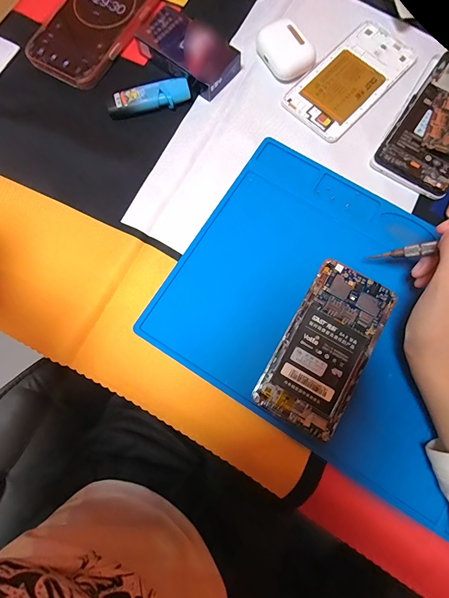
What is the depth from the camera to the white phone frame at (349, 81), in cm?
31.2
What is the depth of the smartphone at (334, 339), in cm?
25.9
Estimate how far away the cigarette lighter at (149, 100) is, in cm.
30.5
